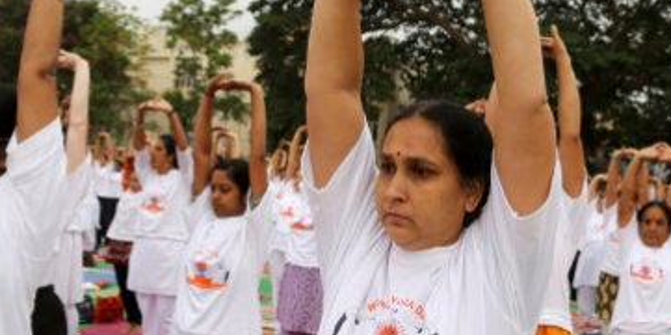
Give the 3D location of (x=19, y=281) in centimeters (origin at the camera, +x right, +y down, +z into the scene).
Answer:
(-97, 35, 254)

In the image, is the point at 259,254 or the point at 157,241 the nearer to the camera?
the point at 259,254

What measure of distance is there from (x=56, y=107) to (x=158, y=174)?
533 cm

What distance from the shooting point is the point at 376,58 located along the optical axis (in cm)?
2429

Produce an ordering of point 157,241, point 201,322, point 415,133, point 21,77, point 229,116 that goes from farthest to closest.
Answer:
point 229,116 → point 157,241 → point 201,322 → point 21,77 → point 415,133

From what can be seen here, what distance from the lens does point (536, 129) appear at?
1704mm

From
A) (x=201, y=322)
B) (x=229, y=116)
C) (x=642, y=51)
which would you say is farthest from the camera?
(x=229, y=116)

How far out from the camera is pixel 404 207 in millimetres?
1860

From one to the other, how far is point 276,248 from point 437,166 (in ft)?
23.0

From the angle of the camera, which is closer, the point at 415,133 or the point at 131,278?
the point at 415,133

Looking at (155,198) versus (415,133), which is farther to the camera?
(155,198)

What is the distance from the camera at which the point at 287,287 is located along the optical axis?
6969mm

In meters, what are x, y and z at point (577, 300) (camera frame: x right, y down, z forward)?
(3.98, 2.20, 12.67)

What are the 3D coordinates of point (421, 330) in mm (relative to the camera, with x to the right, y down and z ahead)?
(195, 370, 1782)

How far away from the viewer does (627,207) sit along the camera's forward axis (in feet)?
17.3

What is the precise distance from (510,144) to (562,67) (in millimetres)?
1452

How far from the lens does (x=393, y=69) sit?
24.8 m

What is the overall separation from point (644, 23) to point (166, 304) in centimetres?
1997

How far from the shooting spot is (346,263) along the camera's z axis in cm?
200

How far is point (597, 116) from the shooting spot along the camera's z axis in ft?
77.2

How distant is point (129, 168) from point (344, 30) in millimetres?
8767

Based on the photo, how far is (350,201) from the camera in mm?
2032

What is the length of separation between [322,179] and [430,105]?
13.1 inches
